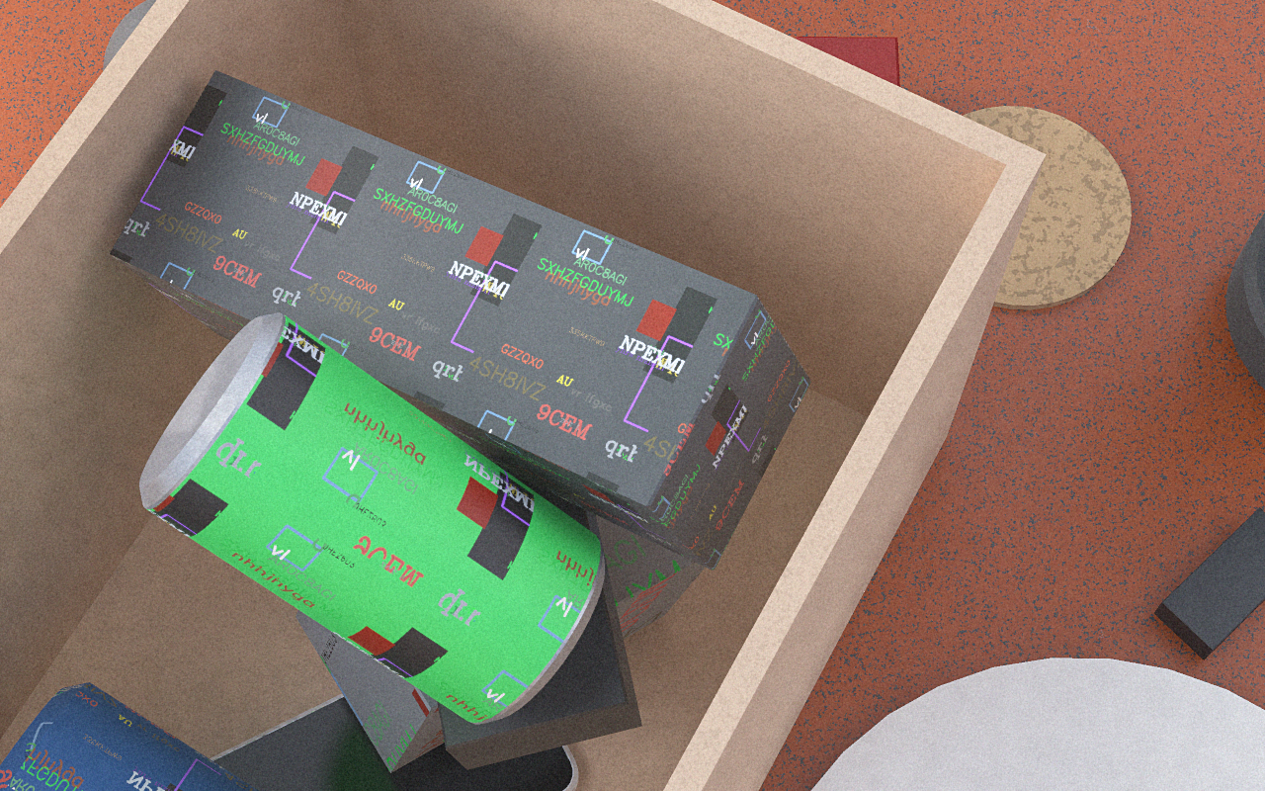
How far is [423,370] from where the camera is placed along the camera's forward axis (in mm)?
623

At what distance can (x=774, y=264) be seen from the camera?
768mm

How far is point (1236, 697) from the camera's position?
783mm

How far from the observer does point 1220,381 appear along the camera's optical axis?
0.848 m

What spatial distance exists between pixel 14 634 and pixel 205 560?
0.084 m

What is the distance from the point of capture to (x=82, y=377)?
0.711 meters

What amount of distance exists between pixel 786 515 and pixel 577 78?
0.197m

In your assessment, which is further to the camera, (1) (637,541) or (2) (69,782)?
(1) (637,541)

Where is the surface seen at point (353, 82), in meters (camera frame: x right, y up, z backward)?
(-0.104, 0.117, -0.807)

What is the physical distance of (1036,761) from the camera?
779 millimetres

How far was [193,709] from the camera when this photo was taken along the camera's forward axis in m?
0.793

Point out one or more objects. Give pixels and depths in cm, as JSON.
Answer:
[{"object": "can", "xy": [375, 521], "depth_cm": 58.7}, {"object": "box", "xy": [477, 311], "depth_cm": 62.4}]

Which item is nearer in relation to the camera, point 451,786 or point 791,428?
point 451,786

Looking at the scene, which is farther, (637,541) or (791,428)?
(791,428)

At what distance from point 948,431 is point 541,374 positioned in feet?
0.874

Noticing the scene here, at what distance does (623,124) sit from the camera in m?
0.736

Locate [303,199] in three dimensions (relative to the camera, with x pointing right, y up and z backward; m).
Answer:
(-0.099, 0.059, -0.652)

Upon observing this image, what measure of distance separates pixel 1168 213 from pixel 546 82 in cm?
28.6
